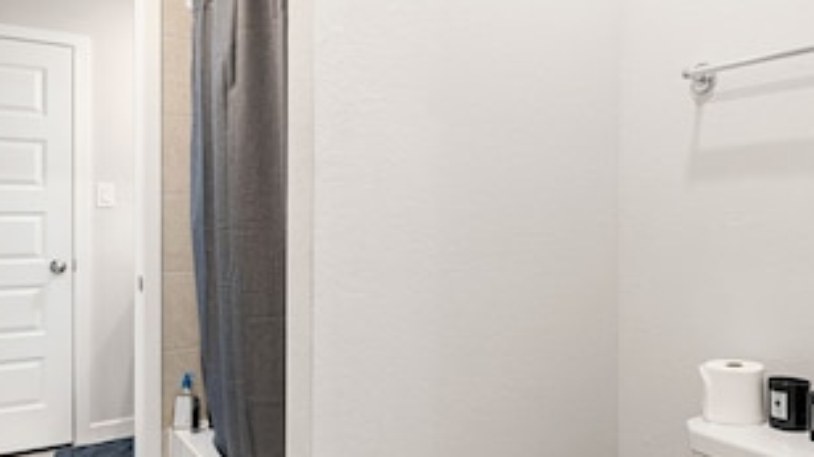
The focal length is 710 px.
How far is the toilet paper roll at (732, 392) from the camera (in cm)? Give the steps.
Edges: (732, 358), (732, 425)
True size ~ 12.8 cm
Apparent size = 425 - 358 = 67 px
Distance = focal length * true size / apparent size = 710 * 12.8 / 67 = 135.6 cm
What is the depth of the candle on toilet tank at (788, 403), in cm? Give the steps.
Edges: (787, 375), (787, 431)
True size ~ 10.5 cm
Apparent size = 431 - 375 = 56 px
Distance = focal length * true size / apparent size = 710 * 10.5 / 56 = 133.1 cm
